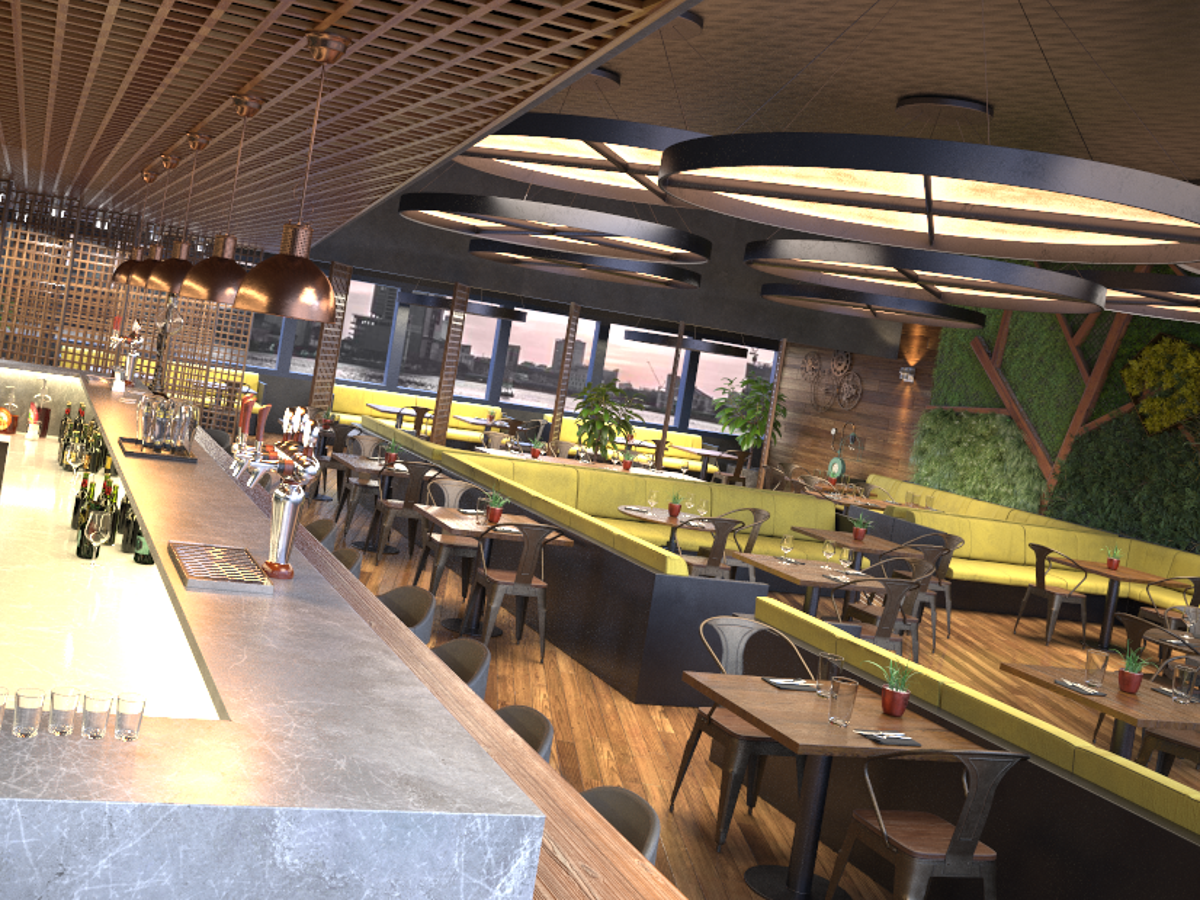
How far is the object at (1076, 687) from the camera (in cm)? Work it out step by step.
Edges: (1055, 679), (1104, 693)
Physical size ≈ 26.0 cm
Size in pixels = √((1104 - 1055)² + (693 - 679)²) = 51 px
Focal length ≈ 1290 px
Distance = focal length · physical size / size in pixels = 1290 · 26.0 / 51 = 657.6 cm
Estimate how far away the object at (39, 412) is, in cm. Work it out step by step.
Edges: (43, 379), (36, 438)
Physical size ≈ 39.0 cm
Size in pixels = √((43 - 36)² + (438 - 379)²) = 59 px
Distance = focal length · physical size / size in pixels = 1290 · 39.0 / 59 = 852.7 cm
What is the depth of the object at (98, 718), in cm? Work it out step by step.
Edges: (98, 691), (95, 739)
Physical size ≈ 7.0 cm
Size in pixels = √((98 - 95)² + (739 - 691)²) = 48 px
Distance = focal length · physical size / size in pixels = 1290 · 7.0 / 48 = 188.1 cm
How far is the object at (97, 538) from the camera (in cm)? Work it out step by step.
Edges: (105, 509), (92, 562)
Physical size ≈ 21.3 cm
Size in pixels = √((105 - 92)² + (562 - 509)²) = 55 px
Distance = focal length · physical size / size in pixels = 1290 · 21.3 / 55 = 499.6 cm
